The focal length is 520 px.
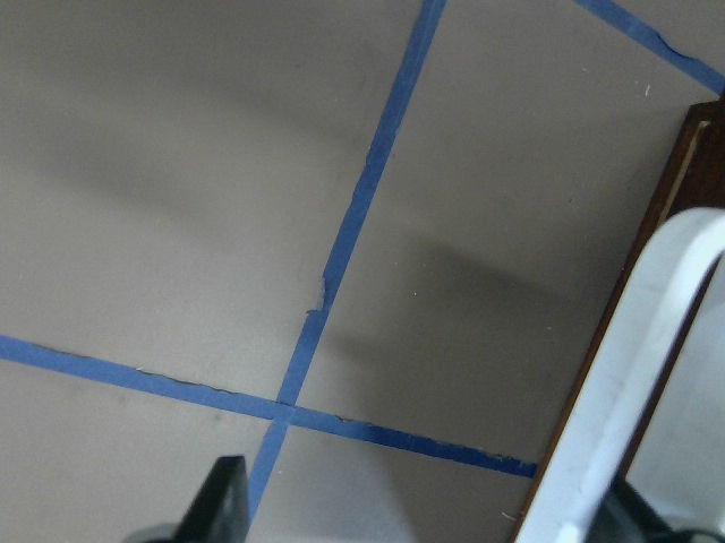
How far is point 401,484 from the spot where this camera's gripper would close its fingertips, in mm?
143

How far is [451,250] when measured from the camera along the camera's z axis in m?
0.27

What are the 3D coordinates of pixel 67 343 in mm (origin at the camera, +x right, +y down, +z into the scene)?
(-131, 33, 226)

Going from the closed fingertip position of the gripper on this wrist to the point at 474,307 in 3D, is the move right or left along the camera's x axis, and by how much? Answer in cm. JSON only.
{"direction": "right", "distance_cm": 4.5}

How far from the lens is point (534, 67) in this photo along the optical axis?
0.26 meters

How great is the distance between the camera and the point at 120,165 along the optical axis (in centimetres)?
21.7

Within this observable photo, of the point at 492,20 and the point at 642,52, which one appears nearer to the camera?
the point at 492,20

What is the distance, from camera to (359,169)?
0.24 m

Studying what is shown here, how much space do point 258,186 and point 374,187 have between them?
0.177ft

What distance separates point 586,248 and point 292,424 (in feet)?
0.60

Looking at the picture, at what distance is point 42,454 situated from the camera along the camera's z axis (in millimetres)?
233

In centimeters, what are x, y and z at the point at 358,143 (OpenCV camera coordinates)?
(-0.5, -5.8, 24.3)

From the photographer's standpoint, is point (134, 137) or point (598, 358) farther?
point (134, 137)

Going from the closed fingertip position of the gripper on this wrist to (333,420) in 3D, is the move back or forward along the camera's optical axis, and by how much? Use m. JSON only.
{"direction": "forward", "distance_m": 0.109}

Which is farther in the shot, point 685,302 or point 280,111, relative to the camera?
point 280,111

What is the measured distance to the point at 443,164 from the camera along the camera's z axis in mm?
256

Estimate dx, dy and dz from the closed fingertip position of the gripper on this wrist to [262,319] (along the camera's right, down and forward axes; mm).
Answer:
(-61, -36, 88)

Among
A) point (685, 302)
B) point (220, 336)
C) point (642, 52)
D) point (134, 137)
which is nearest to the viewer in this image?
point (685, 302)

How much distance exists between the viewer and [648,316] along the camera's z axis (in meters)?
0.14

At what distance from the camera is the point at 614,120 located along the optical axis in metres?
0.28

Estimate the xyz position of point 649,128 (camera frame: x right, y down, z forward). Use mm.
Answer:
(153, -76, 285)

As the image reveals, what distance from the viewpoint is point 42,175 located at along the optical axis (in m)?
0.21

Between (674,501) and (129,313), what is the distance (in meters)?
0.22

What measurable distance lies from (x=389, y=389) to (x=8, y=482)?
179 millimetres

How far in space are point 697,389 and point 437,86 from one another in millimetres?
165

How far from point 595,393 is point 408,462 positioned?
6.60 inches

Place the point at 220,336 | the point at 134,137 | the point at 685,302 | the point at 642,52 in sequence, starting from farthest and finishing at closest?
the point at 642,52 → the point at 220,336 → the point at 134,137 → the point at 685,302
